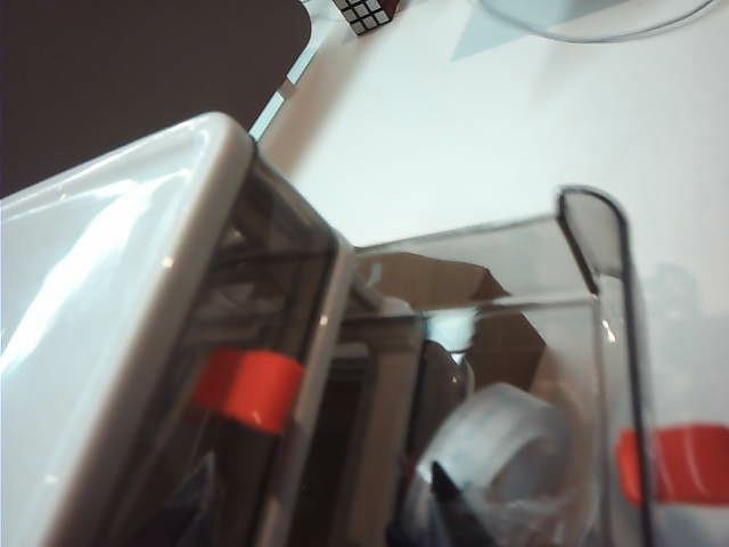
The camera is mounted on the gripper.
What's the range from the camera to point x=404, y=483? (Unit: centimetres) 16.8 cm.
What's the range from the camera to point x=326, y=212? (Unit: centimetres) Estimated at 53.7 cm.
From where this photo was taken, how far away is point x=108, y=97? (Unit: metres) I'd say 0.539 m.
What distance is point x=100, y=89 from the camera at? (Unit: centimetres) 53.2 cm.
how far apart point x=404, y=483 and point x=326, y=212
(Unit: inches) 15.6 in
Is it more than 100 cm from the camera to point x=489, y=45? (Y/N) N
